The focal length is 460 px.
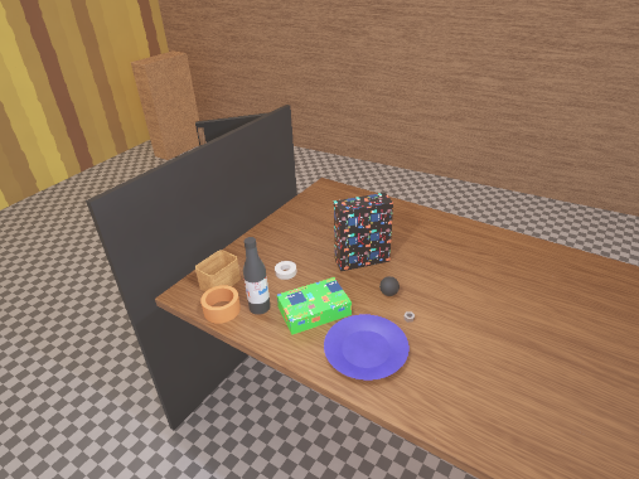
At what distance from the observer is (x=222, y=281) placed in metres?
1.343

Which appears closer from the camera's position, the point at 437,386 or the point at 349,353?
the point at 437,386

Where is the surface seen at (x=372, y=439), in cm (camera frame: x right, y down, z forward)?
(20.6, 77.3, 178.7)

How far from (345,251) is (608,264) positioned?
818 millimetres

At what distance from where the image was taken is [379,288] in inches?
51.54

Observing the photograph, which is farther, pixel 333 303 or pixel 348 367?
pixel 333 303

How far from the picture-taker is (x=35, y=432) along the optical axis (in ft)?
6.175

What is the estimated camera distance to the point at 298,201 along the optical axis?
1.781m

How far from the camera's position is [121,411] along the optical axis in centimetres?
194.3

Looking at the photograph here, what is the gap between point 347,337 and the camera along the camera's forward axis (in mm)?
1194

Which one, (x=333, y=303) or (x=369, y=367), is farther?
(x=333, y=303)

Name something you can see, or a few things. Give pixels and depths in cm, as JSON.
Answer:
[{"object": "box", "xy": [314, 305], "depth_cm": 122.9}, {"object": "plate", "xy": [366, 347], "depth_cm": 116.3}, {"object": "bottle", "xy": [255, 279], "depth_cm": 120.8}]

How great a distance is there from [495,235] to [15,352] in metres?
2.222

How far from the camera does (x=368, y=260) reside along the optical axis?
142.2cm

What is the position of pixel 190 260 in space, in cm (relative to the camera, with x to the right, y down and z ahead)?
(-45.5, 7.4, 164.4)

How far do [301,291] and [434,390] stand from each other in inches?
17.03

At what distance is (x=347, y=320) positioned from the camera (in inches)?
48.23

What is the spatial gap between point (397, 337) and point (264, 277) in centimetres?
38.1
